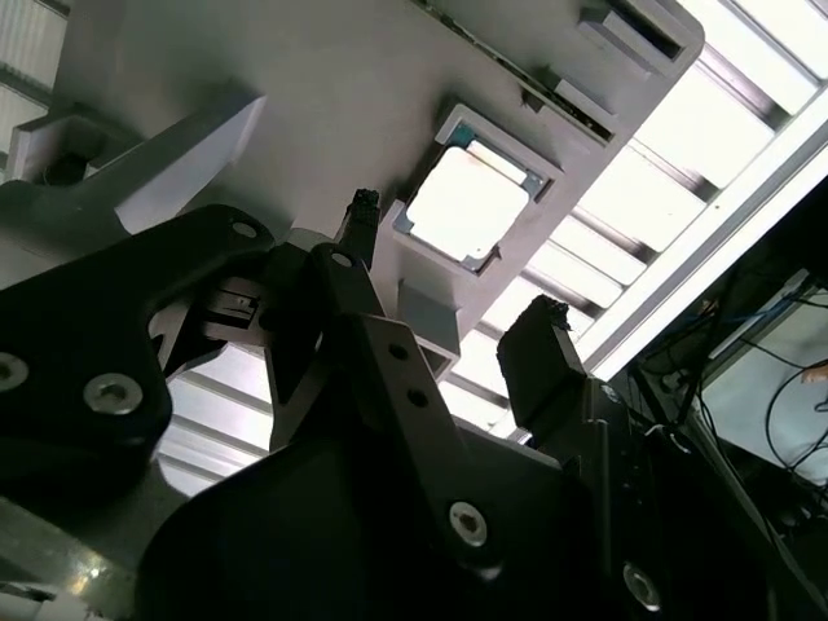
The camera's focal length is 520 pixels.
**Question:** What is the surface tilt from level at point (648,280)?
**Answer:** 0°.

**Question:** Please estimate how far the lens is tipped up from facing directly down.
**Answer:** 36°.

